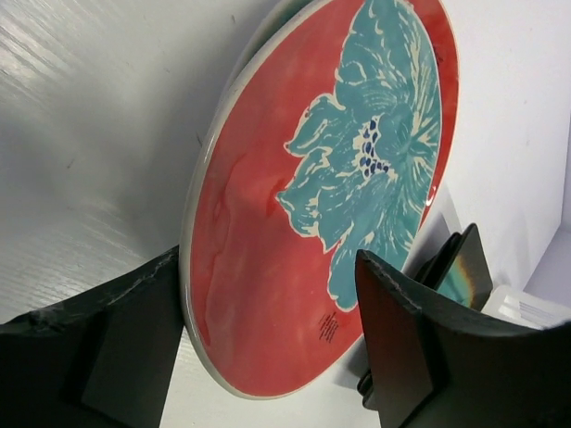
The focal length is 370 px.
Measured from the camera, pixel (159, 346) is 11 cm away.
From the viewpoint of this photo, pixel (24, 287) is 14 cm away.
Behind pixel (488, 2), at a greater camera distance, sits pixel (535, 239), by 45 cm.
